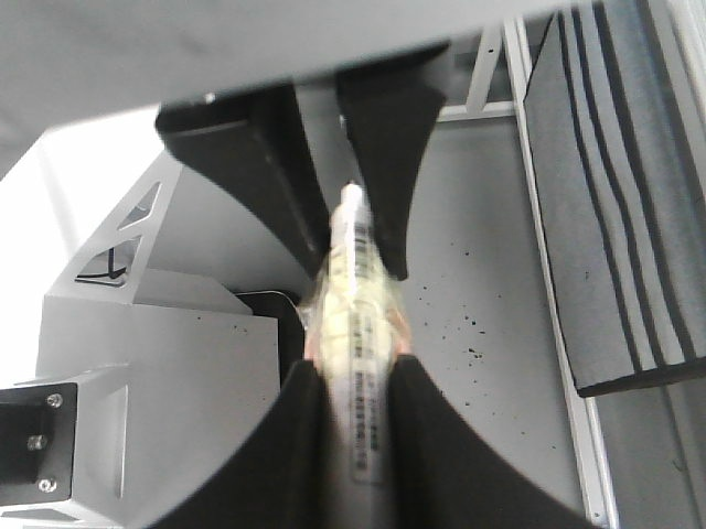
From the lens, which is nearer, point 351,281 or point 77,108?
point 77,108

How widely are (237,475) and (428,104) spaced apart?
72mm

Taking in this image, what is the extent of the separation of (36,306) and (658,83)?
1.736 feet

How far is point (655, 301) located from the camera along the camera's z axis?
41.6 cm

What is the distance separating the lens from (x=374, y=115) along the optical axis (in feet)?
0.341

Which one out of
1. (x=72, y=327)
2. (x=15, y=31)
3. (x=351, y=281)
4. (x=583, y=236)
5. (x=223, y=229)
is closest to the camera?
(x=15, y=31)

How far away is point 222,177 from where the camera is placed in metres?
0.115

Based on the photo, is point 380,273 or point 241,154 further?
point 380,273

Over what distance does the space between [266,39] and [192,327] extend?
2.101 feet

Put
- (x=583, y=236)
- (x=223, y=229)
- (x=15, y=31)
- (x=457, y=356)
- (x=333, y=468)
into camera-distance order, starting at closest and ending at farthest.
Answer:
1. (x=15, y=31)
2. (x=333, y=468)
3. (x=583, y=236)
4. (x=457, y=356)
5. (x=223, y=229)

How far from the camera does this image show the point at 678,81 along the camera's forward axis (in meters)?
0.326

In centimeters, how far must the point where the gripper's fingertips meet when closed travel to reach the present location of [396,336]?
1.6

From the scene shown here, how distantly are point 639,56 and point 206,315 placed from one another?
556mm

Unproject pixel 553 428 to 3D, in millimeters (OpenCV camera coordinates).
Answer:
(361, 324, 1005)

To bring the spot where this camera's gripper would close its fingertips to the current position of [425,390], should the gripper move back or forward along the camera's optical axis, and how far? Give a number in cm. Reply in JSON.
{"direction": "back", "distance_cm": 1.9}

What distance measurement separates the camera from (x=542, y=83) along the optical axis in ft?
2.086

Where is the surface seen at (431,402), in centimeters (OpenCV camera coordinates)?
(1.3, 2.6, 9.3)

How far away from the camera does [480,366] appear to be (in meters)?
1.052

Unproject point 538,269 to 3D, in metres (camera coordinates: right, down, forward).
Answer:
(0.367, 0.033, 1.096)

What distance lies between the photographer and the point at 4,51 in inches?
2.68

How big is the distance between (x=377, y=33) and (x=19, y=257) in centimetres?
50.9

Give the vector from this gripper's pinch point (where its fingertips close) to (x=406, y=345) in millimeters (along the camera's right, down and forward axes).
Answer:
(11, -10, 8)

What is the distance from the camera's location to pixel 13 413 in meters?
0.328

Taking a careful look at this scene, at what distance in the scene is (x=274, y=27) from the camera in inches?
2.73

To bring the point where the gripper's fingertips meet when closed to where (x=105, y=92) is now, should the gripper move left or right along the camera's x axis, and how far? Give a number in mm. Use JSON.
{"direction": "left", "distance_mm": 35}

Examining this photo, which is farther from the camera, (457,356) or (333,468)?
(457,356)
